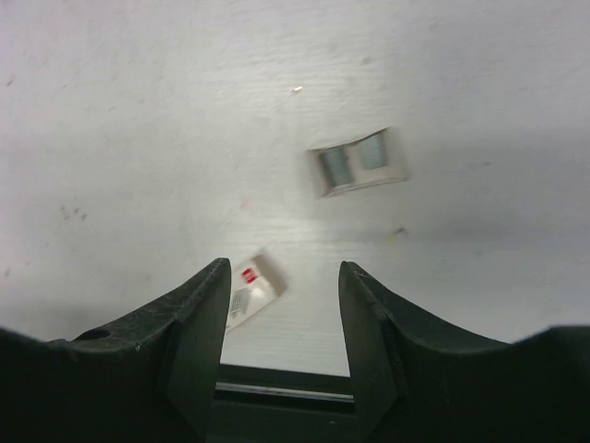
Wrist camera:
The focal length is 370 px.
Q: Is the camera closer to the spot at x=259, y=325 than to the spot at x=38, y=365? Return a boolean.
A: false
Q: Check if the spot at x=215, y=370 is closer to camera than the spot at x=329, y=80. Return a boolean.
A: true
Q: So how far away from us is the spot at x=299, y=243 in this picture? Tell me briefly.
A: 24.2 cm.
